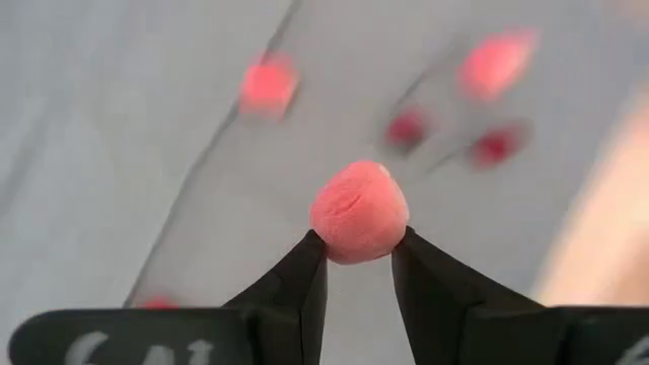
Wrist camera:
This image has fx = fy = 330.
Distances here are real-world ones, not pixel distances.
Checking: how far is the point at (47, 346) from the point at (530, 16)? About 28.2 cm
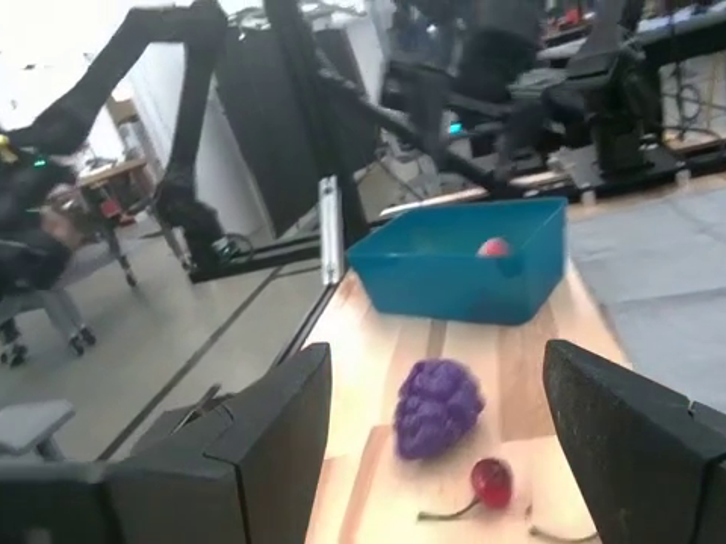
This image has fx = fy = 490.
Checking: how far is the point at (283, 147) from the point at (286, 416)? About 364.2 cm
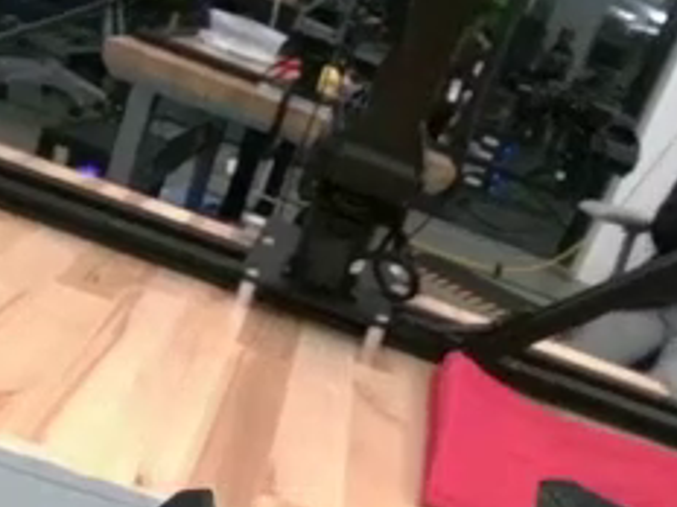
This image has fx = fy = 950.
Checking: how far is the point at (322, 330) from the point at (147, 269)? About 14.6 cm
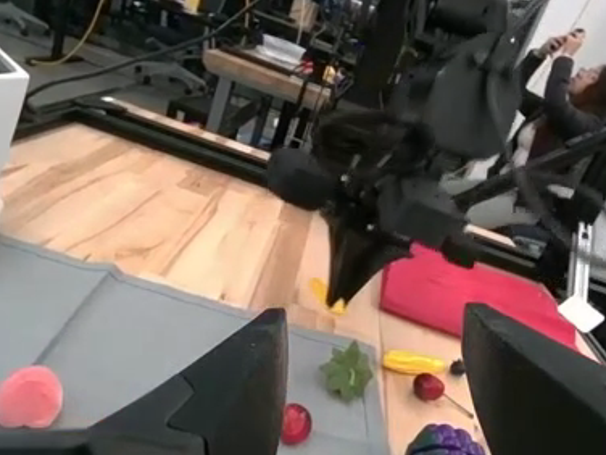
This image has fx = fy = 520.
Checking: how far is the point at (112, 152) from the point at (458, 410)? About 52.5 cm
